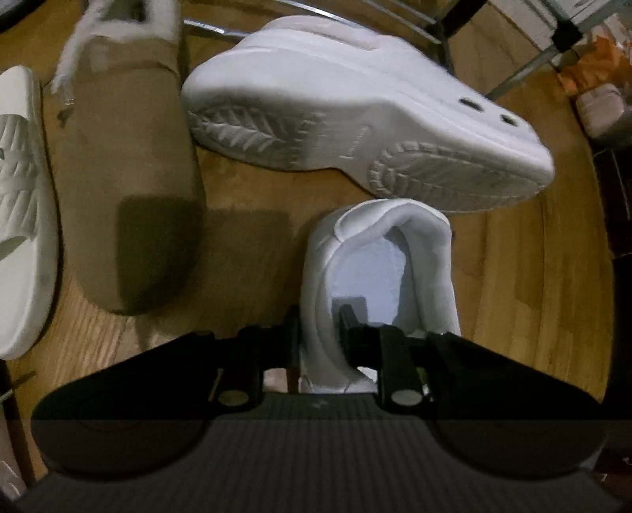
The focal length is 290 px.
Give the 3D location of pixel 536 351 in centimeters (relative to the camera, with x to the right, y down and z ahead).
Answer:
(23.6, 10.2, 24.4)

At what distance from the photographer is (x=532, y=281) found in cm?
26.1

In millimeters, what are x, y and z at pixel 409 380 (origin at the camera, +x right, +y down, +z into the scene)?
(24, 32, 70)

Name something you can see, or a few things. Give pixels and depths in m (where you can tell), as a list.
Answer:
- white lace-up sneaker (379, 256)
- tan fur-lined slipper (126, 189)
- white clog (356, 118): 0.126 m
- white slide sandal (24, 205)

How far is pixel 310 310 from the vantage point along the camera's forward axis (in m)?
0.116

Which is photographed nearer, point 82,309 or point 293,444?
point 293,444

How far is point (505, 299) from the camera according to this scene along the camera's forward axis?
0.773ft

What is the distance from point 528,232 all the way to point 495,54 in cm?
40.4

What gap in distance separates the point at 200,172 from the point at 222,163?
0.050 ft

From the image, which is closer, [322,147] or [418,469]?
[418,469]

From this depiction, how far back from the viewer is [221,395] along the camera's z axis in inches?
2.44

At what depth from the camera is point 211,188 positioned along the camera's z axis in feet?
0.526

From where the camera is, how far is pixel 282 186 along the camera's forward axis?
0.176 metres

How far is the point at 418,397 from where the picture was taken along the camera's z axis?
62 mm

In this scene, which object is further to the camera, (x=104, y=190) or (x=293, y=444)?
(x=104, y=190)

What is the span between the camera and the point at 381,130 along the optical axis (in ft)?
0.434

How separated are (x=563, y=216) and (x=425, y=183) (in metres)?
0.362

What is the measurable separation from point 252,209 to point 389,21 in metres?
0.332
